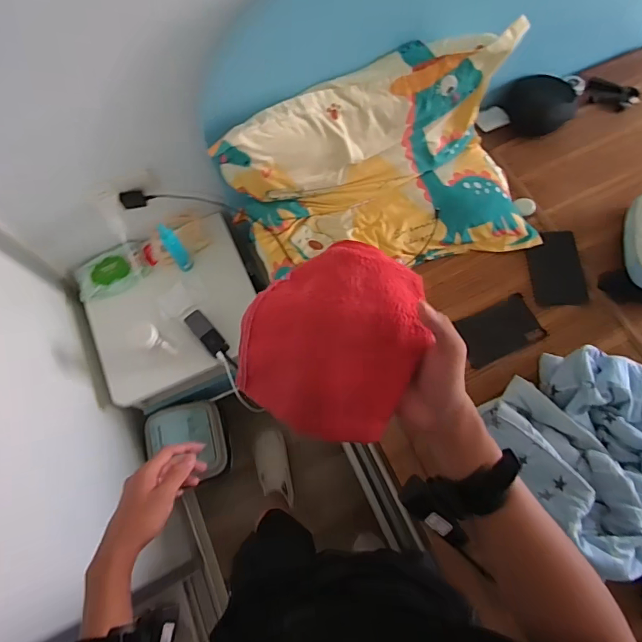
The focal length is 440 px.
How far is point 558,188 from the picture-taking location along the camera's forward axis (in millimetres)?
1236

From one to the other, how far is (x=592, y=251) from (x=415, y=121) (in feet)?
1.880

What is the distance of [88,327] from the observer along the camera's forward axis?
126.1 centimetres

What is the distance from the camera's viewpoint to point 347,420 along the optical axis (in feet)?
1.232

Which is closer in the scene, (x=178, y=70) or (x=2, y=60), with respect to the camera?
(x=2, y=60)

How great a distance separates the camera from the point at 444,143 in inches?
45.28

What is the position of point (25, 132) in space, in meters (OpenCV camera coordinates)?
(-0.700, -0.446, 1.038)

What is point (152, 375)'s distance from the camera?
1.193m

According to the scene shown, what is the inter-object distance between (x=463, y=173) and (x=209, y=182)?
71.7 centimetres

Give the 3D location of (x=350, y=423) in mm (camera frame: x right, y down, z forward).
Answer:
(26, 88, 377)

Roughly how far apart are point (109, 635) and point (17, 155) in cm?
108.0

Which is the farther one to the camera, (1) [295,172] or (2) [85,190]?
(2) [85,190]

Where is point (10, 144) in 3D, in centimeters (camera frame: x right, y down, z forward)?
(-72.6, -41.3, 102.6)

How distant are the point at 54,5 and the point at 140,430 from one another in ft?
3.518

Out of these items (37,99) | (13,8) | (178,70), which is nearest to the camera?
(13,8)

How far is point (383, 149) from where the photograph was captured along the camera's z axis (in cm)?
111.1

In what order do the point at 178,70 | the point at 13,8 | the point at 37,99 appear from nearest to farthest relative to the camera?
1. the point at 13,8
2. the point at 37,99
3. the point at 178,70

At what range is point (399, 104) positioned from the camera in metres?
1.018

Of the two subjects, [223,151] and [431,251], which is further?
[431,251]

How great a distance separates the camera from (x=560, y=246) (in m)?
1.171

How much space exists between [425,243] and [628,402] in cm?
57.5

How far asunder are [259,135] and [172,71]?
16.46 inches

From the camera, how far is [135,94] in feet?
3.739
